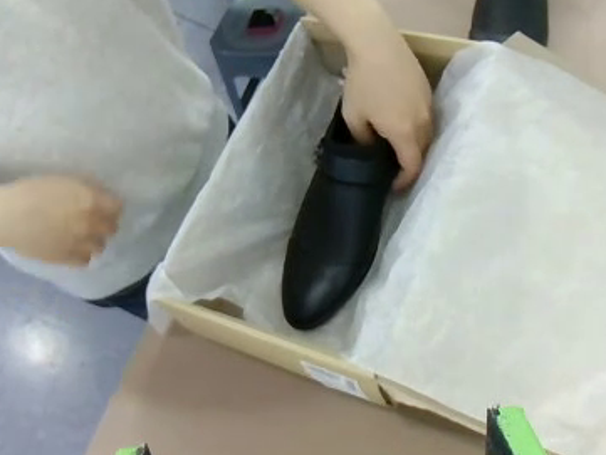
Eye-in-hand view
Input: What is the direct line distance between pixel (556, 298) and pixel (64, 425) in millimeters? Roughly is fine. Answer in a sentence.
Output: The straight-line distance between pixel (556, 298) and pixel (64, 425) is 1628 mm.
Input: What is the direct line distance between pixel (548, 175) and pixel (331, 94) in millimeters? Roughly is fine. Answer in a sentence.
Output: The straight-line distance between pixel (548, 175) and pixel (331, 94) is 279 mm.
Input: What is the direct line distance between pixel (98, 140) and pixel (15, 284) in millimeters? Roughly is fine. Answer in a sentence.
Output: The straight-line distance between pixel (98, 140) and pixel (15, 284) is 1631 mm.
